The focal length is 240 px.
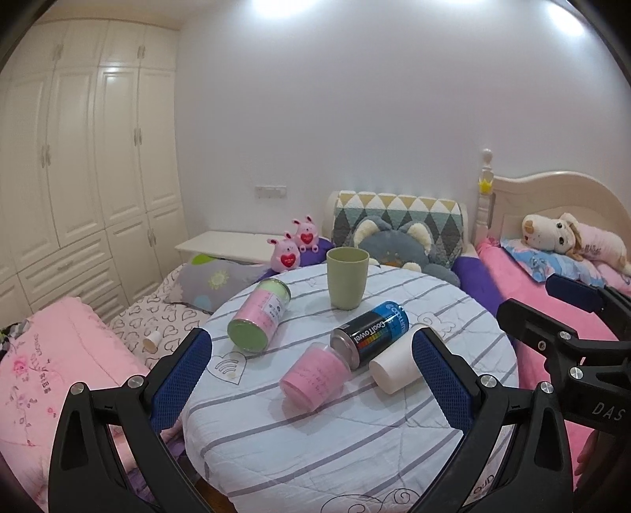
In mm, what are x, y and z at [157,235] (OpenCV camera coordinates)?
(-1276, -198, 1738)

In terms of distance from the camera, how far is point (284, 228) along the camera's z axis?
1.63m

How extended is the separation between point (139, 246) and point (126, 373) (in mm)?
1409

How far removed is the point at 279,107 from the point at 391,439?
1.61 m

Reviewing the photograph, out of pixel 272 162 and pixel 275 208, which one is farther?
pixel 275 208

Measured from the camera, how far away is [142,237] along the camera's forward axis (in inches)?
63.19

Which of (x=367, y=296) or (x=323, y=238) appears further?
(x=323, y=238)

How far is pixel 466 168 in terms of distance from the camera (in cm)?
104.1

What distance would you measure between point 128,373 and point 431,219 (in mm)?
1373

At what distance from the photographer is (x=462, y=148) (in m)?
1.01

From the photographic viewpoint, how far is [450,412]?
0.217 ft

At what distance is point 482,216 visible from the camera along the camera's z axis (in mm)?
1069

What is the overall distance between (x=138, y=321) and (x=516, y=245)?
206.7 centimetres

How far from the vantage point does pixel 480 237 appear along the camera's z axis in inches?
43.09

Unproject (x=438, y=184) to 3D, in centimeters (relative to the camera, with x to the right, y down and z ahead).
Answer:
(69.6, -40.7, 114.5)

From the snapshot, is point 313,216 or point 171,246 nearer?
point 313,216

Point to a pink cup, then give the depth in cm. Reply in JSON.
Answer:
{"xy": [315, 374], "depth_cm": 25.5}

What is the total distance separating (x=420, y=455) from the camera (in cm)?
17.8

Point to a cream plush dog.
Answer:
(552, 234)
